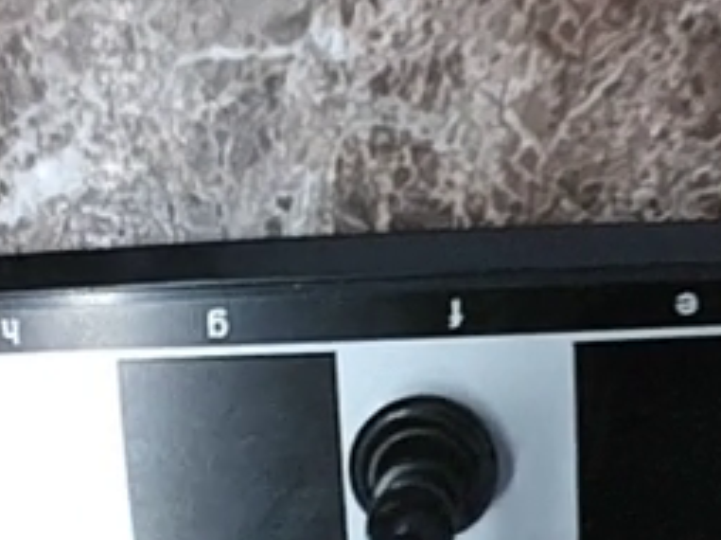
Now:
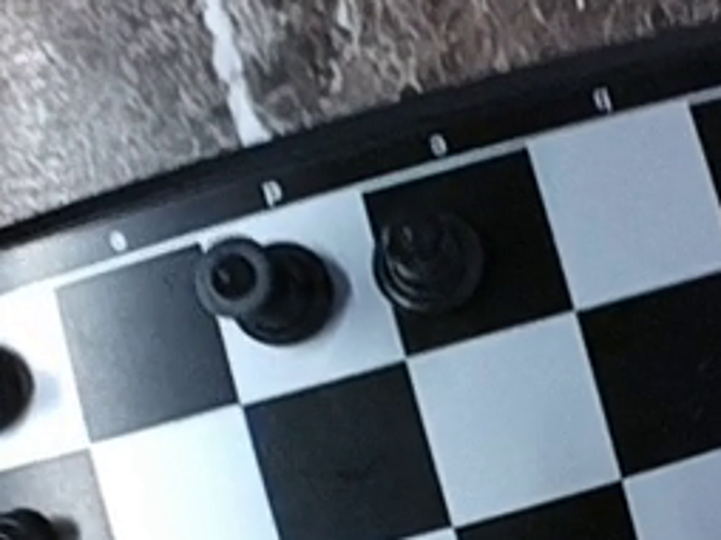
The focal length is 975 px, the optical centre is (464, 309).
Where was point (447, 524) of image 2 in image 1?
out of view
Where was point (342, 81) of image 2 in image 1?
out of view
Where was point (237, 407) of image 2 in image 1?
out of view
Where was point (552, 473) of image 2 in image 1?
out of view
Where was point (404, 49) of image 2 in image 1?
out of view
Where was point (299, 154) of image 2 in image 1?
out of view
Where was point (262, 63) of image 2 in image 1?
out of view
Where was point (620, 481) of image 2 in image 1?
out of view
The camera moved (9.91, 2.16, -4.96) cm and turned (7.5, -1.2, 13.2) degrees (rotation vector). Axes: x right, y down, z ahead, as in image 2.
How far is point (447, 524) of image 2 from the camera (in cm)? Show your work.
In image 1: out of view, so can't triangulate
Depth by eye ≈ 17.3 cm
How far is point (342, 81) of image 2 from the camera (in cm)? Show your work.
In image 1: out of view, so can't triangulate
Depth by eye ≈ 19.5 cm
